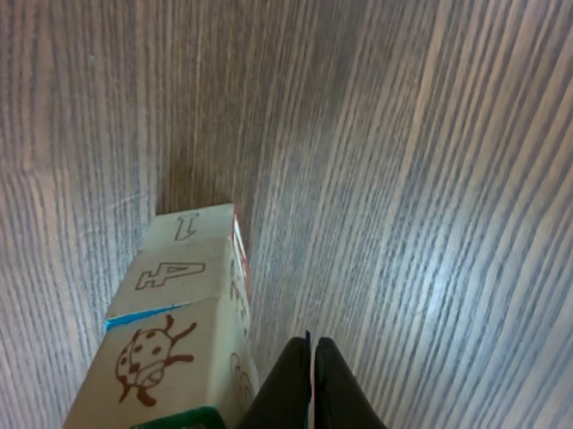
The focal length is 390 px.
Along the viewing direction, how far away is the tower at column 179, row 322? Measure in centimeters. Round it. 9 centimeters
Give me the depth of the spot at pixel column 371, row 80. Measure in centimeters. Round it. 13 centimeters
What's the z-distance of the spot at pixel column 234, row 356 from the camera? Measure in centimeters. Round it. 9 centimeters
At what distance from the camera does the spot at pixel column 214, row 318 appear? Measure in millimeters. 86 millimeters
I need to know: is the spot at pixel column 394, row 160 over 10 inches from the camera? No
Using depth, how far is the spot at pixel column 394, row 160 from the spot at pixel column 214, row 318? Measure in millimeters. 93 millimeters
